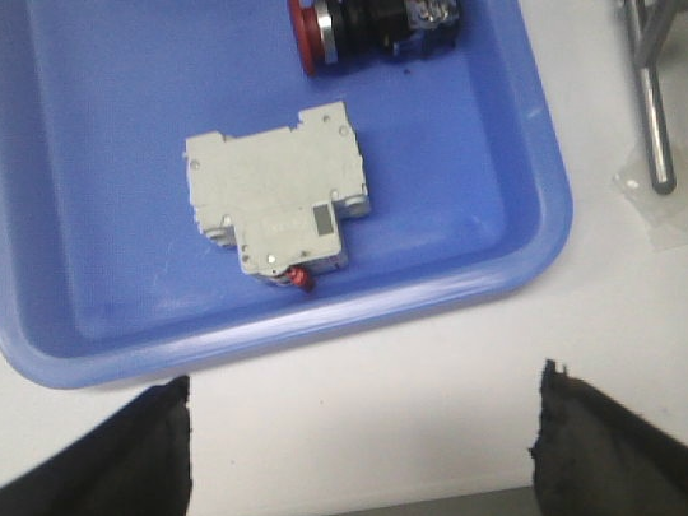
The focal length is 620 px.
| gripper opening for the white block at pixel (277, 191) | 75 millimeters |
